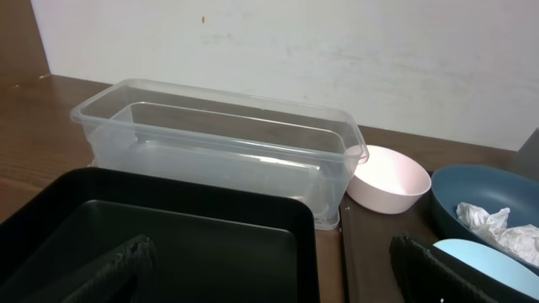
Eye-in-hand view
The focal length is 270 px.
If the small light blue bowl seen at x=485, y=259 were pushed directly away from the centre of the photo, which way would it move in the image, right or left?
Right
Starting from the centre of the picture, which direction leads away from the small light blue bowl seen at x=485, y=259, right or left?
Left
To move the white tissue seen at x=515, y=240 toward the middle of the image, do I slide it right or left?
Left
